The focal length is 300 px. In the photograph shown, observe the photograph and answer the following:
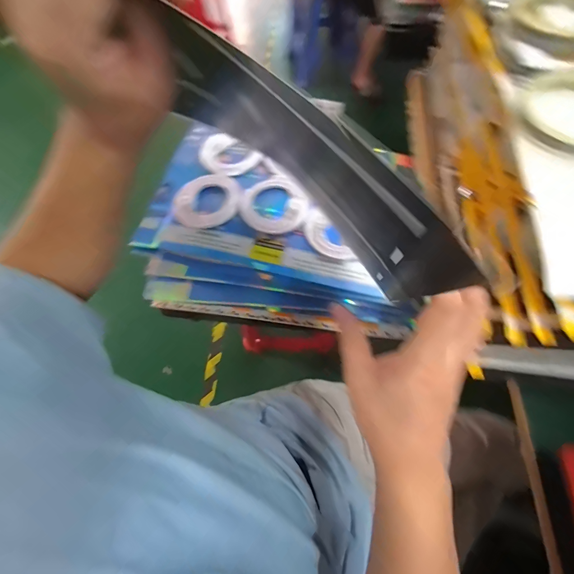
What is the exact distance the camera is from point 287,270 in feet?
1.88

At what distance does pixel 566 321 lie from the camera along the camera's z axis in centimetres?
26.6

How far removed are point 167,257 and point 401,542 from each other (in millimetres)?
554

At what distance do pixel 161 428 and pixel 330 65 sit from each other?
2274 millimetres

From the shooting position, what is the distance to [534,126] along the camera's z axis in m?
0.33

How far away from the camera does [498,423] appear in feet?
1.82

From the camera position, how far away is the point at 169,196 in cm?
63.2

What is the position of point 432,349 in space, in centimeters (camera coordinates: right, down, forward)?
(9.9, 4.2, 20.6)

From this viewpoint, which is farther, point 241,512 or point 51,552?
point 241,512

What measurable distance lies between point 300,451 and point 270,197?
18.26 inches

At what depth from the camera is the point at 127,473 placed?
0.746 feet

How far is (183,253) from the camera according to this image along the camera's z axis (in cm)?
59.5

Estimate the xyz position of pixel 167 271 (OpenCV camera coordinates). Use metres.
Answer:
(-0.280, -0.036, 0.704)

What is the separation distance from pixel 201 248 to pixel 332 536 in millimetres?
499

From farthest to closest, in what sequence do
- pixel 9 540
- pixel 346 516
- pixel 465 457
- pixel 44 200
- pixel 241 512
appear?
pixel 465 457
pixel 346 516
pixel 241 512
pixel 44 200
pixel 9 540

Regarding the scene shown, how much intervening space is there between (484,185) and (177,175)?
615 millimetres

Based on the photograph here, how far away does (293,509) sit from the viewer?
357mm

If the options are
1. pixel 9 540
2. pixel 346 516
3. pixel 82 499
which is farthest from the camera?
pixel 346 516

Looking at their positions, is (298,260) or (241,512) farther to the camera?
(298,260)

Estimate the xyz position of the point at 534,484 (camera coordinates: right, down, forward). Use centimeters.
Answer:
(30.0, 24.0, 36.6)

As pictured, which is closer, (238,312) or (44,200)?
(44,200)

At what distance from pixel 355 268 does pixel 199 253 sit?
301 millimetres

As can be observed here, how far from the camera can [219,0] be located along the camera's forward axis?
1830 millimetres
